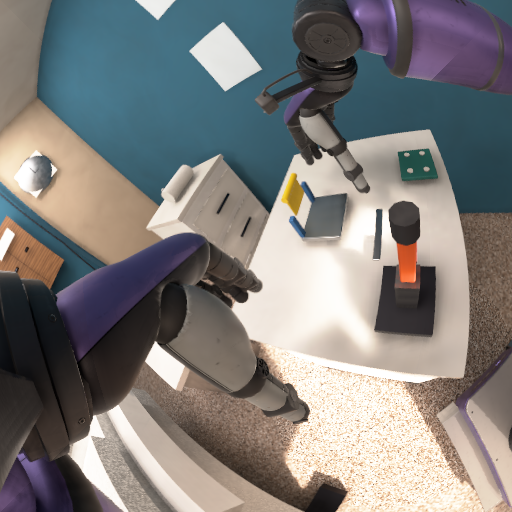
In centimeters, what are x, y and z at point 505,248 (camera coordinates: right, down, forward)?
(147.8, -4.4, 70.3)

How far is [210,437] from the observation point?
1180 mm

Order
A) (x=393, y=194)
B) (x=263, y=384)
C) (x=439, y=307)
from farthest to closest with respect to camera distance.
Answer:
(x=393, y=194), (x=439, y=307), (x=263, y=384)

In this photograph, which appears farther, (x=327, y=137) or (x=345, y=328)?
(x=345, y=328)

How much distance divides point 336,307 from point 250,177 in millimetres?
1356

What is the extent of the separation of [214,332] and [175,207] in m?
1.220

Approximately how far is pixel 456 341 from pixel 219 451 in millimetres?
1576

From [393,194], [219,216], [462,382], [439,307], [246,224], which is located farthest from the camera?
[246,224]

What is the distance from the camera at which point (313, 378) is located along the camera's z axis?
1.098 metres

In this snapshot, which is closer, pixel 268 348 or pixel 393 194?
pixel 393 194

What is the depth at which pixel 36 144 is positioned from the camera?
4.076 feet

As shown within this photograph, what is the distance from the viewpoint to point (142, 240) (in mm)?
2323

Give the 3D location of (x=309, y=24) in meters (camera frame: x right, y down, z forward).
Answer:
(0.057, -0.247, 0.138)

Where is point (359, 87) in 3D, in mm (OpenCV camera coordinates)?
(469, -763, 721)

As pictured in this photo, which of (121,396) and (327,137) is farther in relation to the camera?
(327,137)

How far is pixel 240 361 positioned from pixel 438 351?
1.069ft

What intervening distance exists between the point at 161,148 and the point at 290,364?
6.057ft

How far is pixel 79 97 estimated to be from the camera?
1119mm

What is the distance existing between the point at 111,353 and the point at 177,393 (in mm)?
1983

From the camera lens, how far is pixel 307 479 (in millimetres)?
732

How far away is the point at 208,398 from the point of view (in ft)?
4.561

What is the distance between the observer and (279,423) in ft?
3.389

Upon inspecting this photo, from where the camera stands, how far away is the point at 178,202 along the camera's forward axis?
1.231 m
